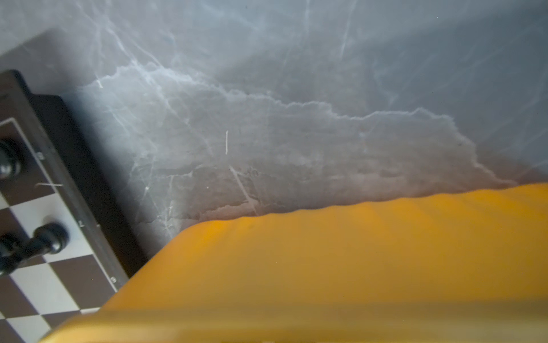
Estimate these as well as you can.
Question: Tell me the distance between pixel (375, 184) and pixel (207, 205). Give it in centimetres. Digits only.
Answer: 9.0

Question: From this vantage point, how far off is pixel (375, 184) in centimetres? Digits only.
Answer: 9.5

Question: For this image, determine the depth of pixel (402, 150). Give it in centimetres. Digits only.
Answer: 8.9

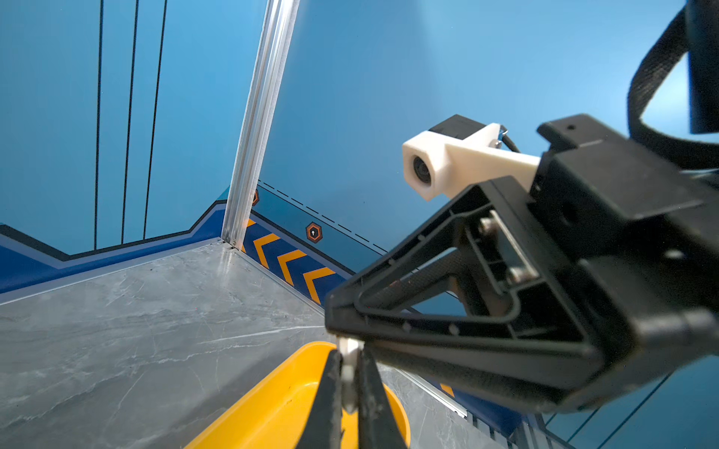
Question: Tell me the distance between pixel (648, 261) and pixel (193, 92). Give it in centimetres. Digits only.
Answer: 58.1

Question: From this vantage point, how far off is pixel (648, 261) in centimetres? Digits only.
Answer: 5.8

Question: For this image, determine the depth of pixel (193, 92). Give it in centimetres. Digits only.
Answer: 45.9

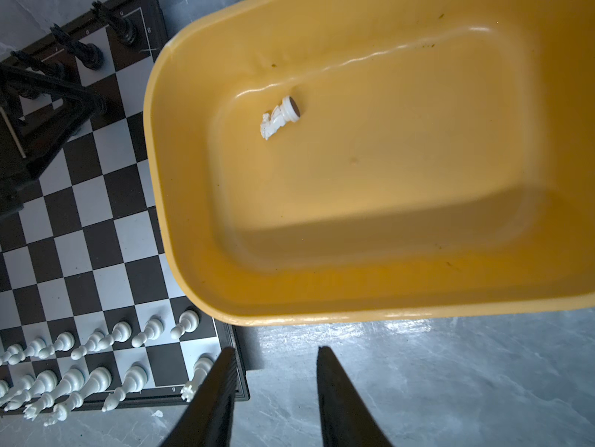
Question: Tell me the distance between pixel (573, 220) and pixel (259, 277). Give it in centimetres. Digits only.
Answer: 19.0

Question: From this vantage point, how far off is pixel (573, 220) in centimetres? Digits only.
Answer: 15.2

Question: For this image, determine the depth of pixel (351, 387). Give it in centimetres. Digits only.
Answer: 7.5

